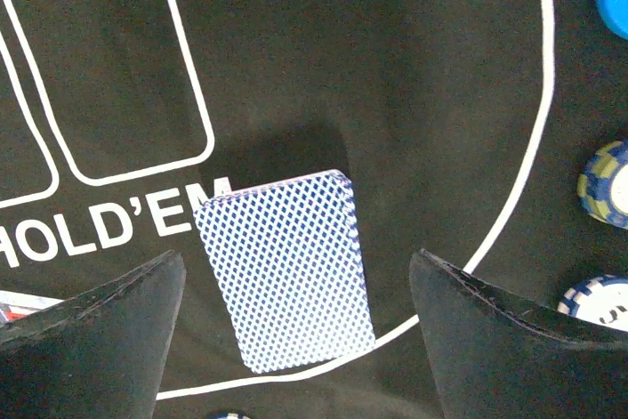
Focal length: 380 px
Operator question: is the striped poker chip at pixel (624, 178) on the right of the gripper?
Yep.
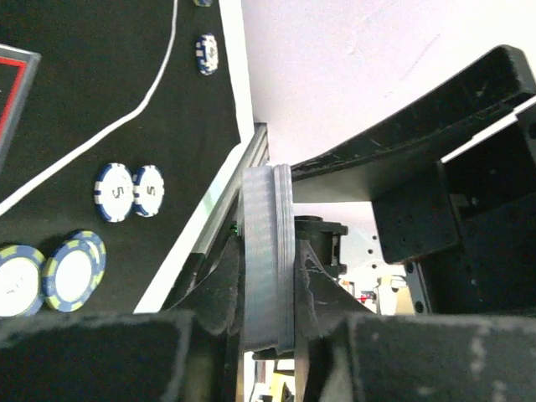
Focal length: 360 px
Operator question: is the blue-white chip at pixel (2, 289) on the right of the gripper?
Nope.
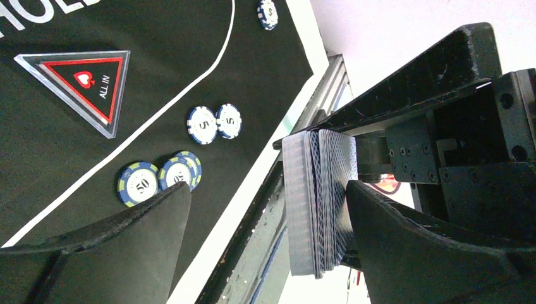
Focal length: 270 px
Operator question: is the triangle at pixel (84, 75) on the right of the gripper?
Nope.
